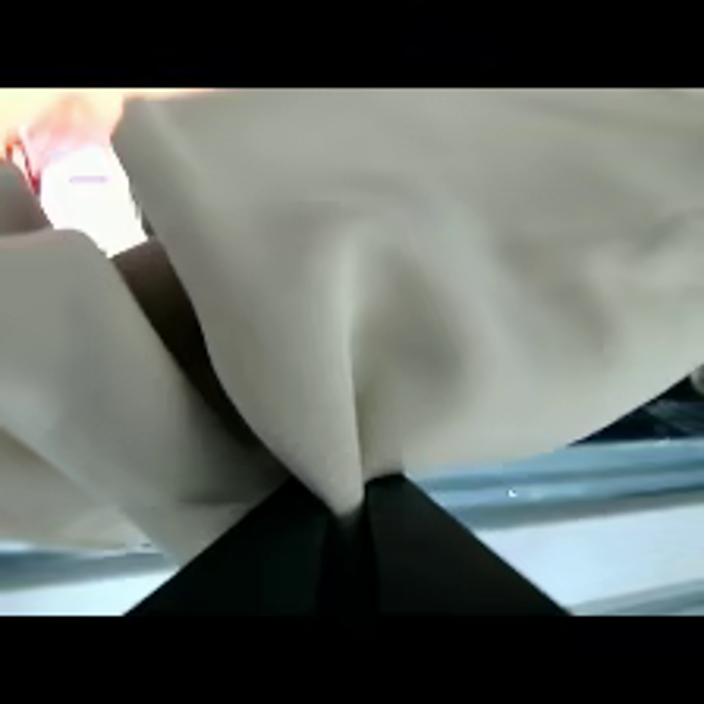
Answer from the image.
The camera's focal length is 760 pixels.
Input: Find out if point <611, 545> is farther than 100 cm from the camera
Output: Nope
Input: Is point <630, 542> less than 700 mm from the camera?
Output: Yep
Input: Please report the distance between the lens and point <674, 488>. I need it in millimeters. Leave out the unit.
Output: 459
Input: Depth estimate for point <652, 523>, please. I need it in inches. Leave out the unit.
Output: 18.2
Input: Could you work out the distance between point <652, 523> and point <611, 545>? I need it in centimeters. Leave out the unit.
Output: 3.3
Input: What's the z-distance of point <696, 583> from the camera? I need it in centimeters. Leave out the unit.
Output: 51.3
